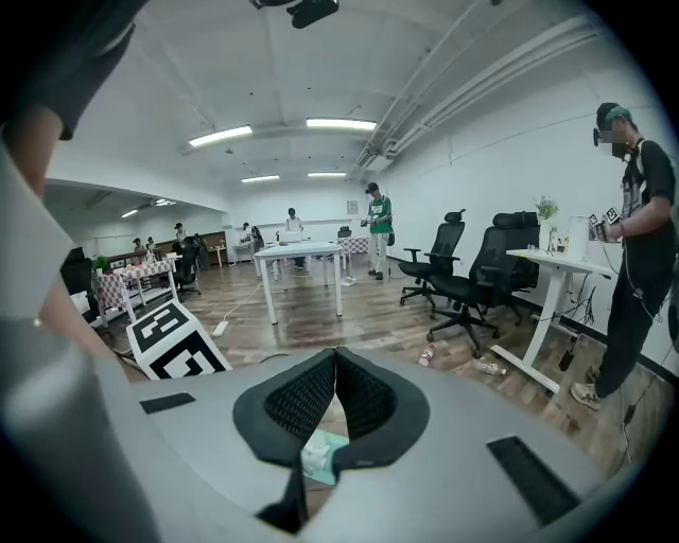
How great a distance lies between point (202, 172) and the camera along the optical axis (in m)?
3.551

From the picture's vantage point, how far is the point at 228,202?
17.565 ft

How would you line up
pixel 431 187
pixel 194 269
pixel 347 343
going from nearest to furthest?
pixel 347 343
pixel 194 269
pixel 431 187

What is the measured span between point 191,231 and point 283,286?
5.463m

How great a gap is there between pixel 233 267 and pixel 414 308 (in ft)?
17.913

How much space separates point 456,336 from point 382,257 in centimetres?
202.3

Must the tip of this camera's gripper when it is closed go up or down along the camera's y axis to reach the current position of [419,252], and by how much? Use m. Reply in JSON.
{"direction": "up", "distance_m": 0.408}

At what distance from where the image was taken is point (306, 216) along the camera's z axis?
6107 millimetres

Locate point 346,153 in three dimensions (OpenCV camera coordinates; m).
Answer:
(0.305, -3.522, 4.314)

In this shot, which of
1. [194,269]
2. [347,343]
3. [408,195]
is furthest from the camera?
[408,195]

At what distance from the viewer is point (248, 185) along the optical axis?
17.643 ft

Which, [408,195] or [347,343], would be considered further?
[408,195]

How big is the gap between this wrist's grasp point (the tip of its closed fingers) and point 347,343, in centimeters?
126.4

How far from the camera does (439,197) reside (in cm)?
268.6

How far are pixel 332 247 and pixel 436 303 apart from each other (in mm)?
1437

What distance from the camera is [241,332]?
1393 mm

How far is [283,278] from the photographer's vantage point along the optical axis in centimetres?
266.6

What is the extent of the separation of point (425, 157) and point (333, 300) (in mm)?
3525

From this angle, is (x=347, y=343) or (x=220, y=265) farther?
(x=220, y=265)

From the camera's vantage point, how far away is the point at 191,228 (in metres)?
4.836

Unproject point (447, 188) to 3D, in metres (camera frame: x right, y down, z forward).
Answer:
(2.057, -1.480, 2.457)

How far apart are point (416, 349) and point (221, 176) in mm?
6842

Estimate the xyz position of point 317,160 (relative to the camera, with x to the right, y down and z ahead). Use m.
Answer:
(-0.617, -3.538, 4.704)

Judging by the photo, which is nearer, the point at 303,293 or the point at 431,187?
the point at 303,293

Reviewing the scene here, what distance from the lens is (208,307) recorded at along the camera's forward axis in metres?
1.936

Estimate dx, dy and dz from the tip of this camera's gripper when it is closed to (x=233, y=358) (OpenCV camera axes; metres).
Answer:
(-0.791, 0.658, 0.919)

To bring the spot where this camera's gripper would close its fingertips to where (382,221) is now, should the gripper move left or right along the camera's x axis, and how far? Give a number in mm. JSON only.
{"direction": "right", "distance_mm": 821}
